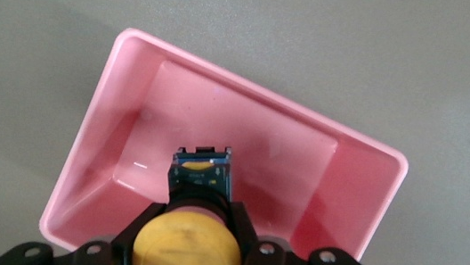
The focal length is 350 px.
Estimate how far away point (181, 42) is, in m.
0.223
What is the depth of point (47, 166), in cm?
23.2
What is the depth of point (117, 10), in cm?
22.2
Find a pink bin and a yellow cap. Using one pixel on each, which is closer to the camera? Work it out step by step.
Pink bin: pixel (317, 184), depth ≈ 22.7 cm
Yellow cap: pixel (186, 260), depth ≈ 11.5 cm
Comparison: 11.5 < 22.7
Closer to the camera: yellow cap
